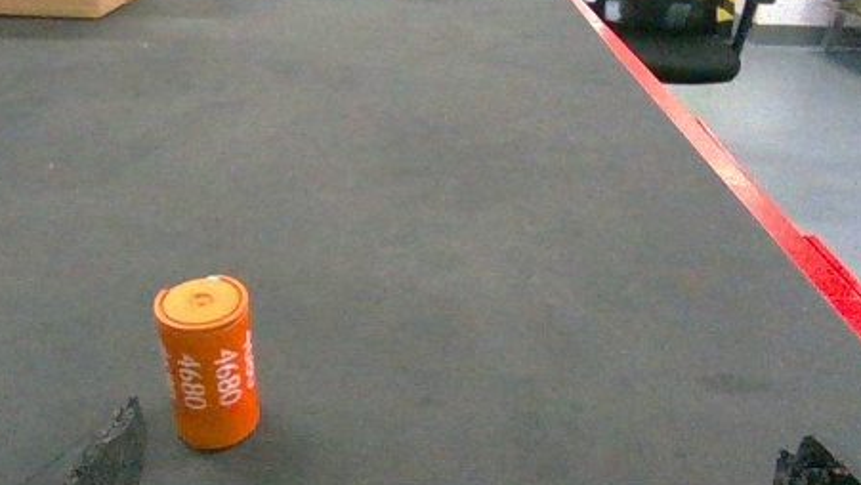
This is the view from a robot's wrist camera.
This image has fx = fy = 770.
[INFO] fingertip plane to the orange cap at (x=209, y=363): 21.5 cm
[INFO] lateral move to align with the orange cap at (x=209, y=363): 8.8 cm left
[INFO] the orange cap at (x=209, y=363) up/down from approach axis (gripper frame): 15.5 cm down
